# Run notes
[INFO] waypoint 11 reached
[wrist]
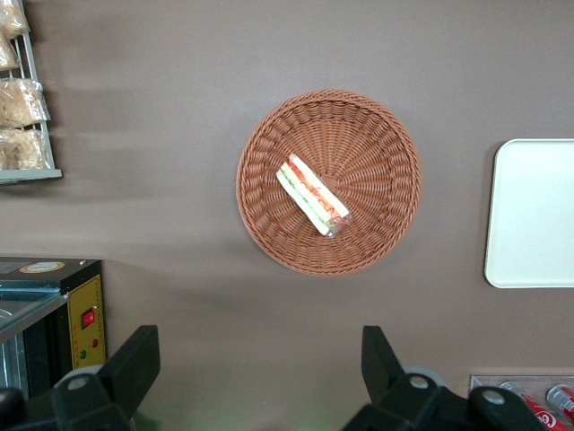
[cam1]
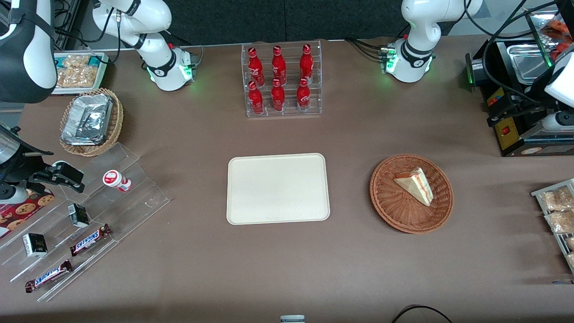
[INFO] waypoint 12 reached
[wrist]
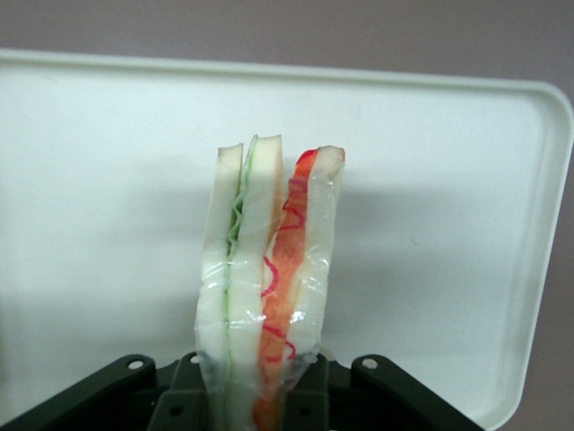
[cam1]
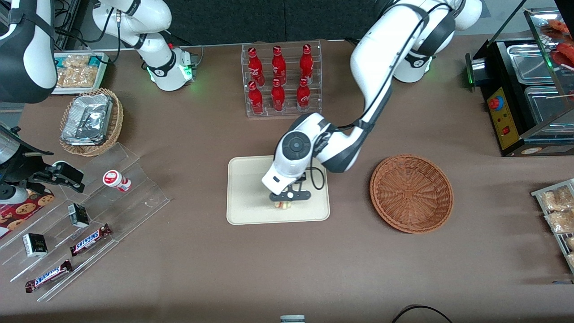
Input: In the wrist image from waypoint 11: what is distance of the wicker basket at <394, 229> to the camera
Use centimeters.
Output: 57.1
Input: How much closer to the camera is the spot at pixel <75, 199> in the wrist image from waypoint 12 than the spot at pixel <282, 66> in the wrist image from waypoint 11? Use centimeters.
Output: 36.5
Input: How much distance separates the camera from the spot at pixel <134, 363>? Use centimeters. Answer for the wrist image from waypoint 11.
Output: 12.6
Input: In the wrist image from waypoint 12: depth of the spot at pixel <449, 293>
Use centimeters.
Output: 25.5
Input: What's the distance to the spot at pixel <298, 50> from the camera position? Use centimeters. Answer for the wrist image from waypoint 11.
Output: 56.9
